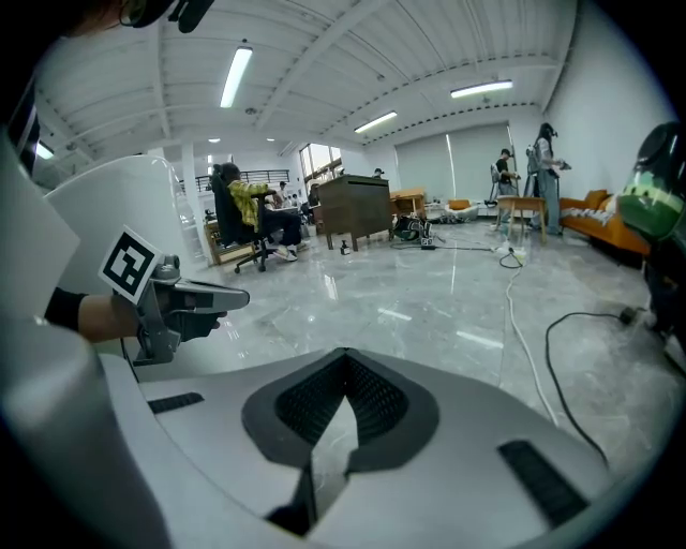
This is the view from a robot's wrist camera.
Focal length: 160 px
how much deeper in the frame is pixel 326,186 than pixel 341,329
1.06 m
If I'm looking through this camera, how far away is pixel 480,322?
0.41 m
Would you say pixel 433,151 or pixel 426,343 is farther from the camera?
Pixel 433,151
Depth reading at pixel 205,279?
1.60 m
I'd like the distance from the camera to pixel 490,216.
3.18 m
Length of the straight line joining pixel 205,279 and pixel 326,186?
1.80 m
